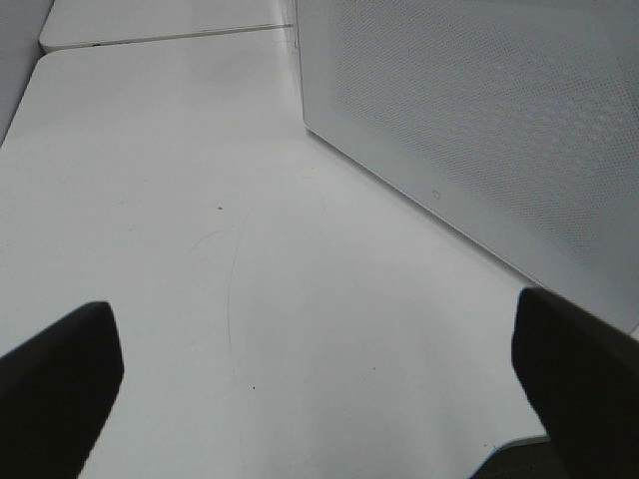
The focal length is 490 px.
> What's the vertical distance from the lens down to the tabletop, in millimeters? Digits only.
350
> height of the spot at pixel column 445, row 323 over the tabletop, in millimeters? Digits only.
0
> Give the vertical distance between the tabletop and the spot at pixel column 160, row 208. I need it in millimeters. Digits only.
0
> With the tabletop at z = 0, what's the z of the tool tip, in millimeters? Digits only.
237
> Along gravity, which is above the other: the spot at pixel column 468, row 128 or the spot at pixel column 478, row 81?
spot at pixel column 478, row 81
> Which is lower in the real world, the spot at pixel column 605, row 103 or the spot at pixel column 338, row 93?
spot at pixel column 338, row 93
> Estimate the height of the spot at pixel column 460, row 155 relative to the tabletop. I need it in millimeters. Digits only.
89
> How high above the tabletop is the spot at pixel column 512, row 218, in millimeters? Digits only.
60
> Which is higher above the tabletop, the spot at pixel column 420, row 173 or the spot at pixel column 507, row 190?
spot at pixel column 507, row 190
